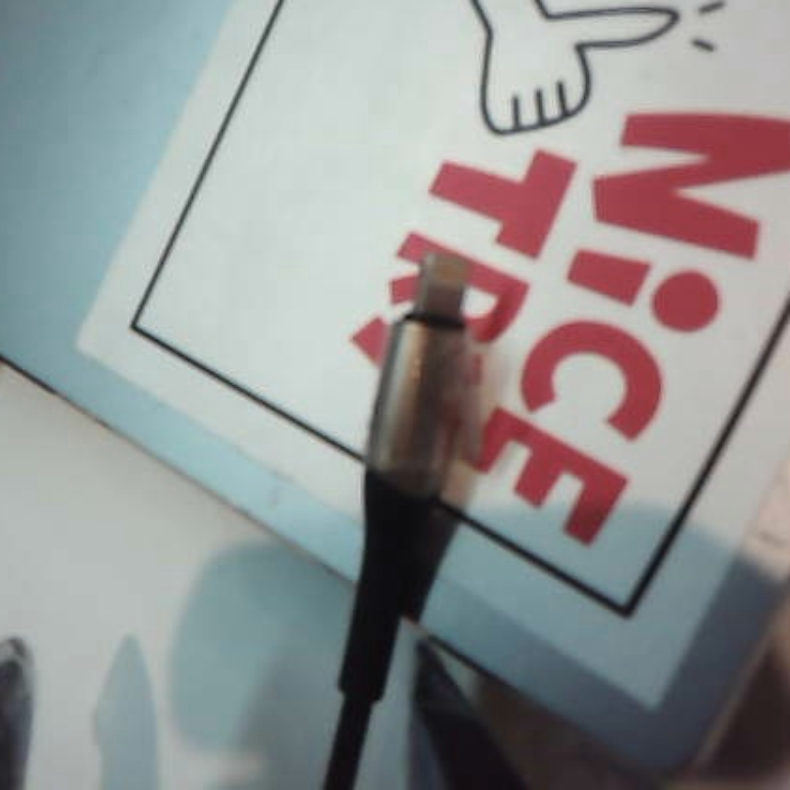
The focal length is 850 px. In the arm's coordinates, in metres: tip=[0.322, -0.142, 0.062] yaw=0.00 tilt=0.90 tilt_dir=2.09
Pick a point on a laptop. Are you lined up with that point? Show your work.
Laptop: at (158, 137)
Going straight down, the gripper lands at: (348, 656)
Error right in the picture: about -0.020 m
Error up in the picture: about 0.075 m
Picture right, in the arm's axes = (cos(yaw), sin(yaw)) = (cos(0.00), sin(0.00)) = (1.000, 0.000)
Picture up, in the arm's axes = (-sin(yaw), cos(yaw)) = (0.000, 1.000)
Move = error right * picture right + error up * picture up = -0.020 * (1.000, 0.000) + 0.075 * (0.000, 1.000) = (-0.020, 0.075) m
Goal = tip + move = (0.322, -0.142) + (-0.020, 0.075) = (0.302, -0.067) m
Length of the move = sqrt((-0.020)^2 + 0.075^2) = 0.078 m
Lined up (within 0.02 m)? 0.078 >= 0.02, so no
